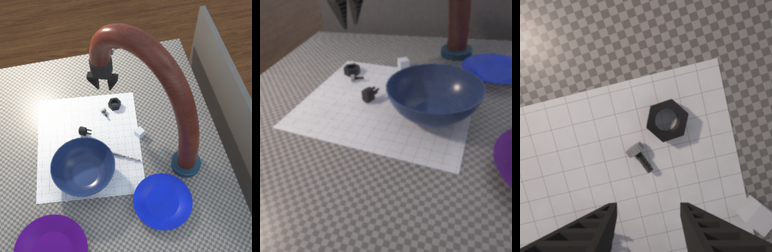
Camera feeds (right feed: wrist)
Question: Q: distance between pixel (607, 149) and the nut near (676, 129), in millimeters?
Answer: 79 mm

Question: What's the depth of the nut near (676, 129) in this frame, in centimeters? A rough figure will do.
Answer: 22 cm

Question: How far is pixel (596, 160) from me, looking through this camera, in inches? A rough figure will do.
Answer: 10 in

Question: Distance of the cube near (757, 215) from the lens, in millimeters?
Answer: 228 mm

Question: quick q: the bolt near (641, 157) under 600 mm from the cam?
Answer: yes

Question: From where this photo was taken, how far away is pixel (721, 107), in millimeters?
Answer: 241 mm

